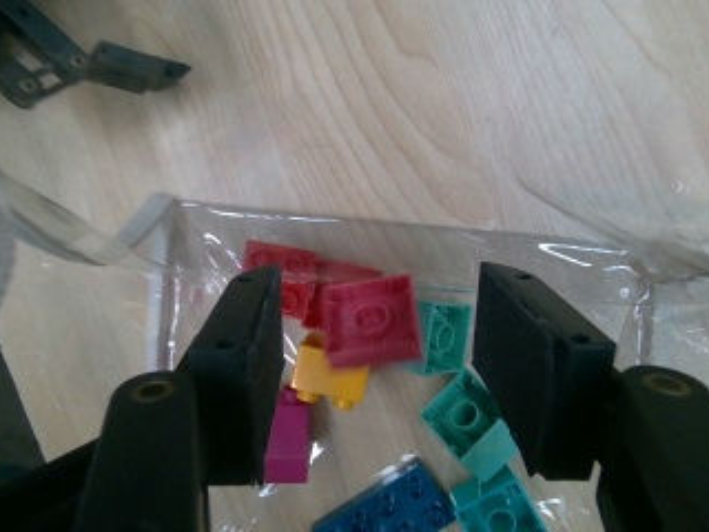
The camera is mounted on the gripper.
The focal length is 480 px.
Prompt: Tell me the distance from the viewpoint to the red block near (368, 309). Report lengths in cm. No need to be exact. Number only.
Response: 20

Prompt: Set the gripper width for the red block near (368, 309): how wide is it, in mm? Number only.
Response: 39

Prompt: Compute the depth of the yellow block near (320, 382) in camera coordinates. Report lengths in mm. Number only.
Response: 204

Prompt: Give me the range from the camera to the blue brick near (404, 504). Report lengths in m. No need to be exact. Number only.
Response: 0.23

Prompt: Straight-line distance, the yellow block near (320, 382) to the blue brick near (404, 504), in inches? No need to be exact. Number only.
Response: 3

